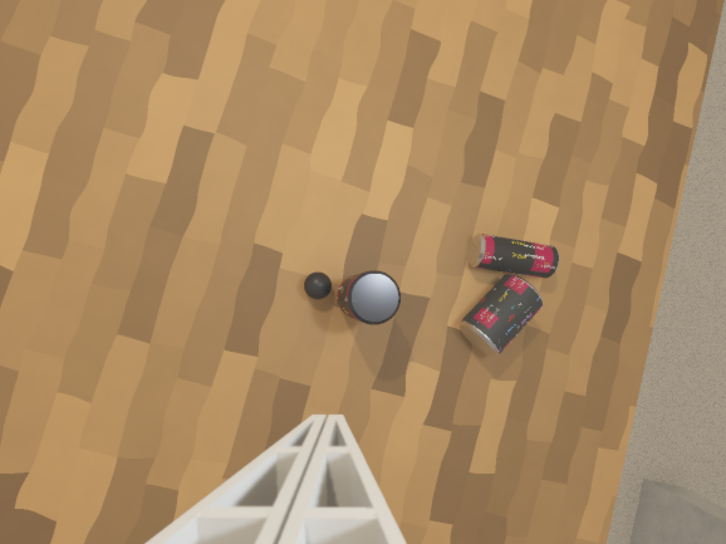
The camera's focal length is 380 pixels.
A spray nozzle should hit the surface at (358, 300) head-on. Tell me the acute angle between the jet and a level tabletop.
88 deg
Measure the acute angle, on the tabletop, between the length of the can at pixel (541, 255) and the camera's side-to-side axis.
7 deg
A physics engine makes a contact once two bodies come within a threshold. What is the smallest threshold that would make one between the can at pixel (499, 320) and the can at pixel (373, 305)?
12cm
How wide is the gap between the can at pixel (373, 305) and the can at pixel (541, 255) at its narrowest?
15cm
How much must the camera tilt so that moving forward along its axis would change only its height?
11 deg
